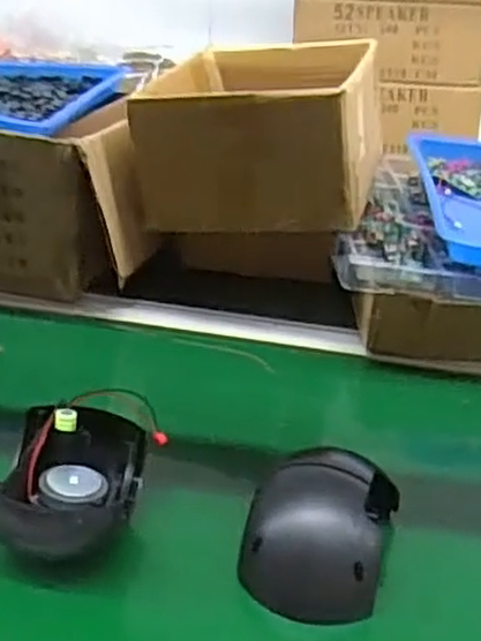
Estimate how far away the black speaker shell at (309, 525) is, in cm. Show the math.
Endpoints: (338, 448), (295, 621)
Physical size ≈ 11.7 cm
Apparent size = √((338 − 295)² + (621 − 448)²) = 178 px
Focal length ≈ 820 px
Depth = focal length × physical size ÷ apparent size = 820 × 11.7 ÷ 178 = 53.9 cm
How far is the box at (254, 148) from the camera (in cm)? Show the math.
Endpoints: (130, 136), (380, 136)
Physical size ≈ 28.7 cm
Apparent size = 380 − 130 = 250 px
Depth = focal length × physical size ÷ apparent size = 820 × 28.7 ÷ 250 = 94.1 cm
